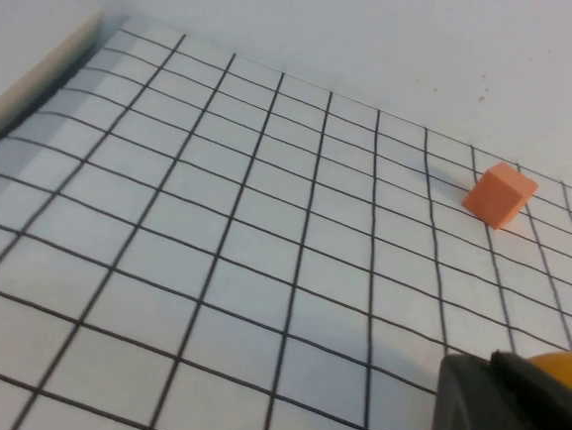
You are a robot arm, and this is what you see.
I want to know how far the orange cube at pixel (503,190) is from the camera.

49.1 cm

Teleop here, how wide is the orange cube at pixel (503,190) so I can set the jaws?

3.9 cm

